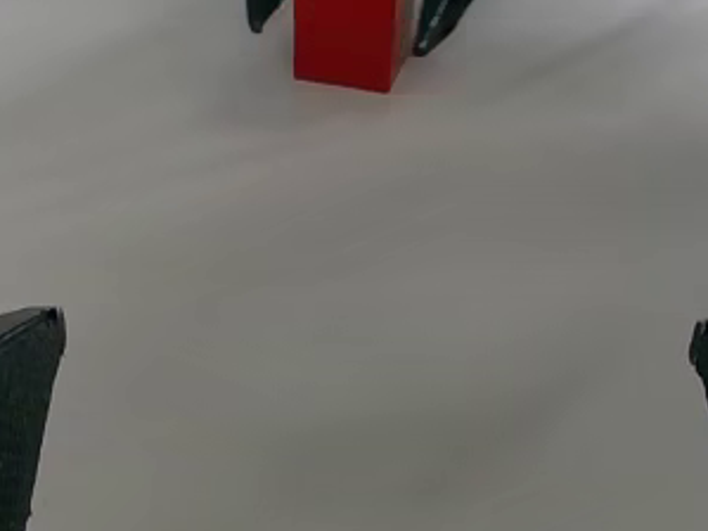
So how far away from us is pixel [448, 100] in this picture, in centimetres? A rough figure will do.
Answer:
Estimated at 29 centimetres.
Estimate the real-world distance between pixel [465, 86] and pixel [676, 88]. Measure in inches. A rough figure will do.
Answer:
Estimated: 3 inches.
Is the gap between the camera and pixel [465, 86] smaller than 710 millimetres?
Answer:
Yes
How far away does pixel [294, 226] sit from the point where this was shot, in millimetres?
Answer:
The camera is 245 millimetres from pixel [294, 226].
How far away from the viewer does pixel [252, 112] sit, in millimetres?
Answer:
Pixel [252, 112] sits about 288 millimetres away.
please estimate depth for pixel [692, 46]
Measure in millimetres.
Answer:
Around 321 millimetres.
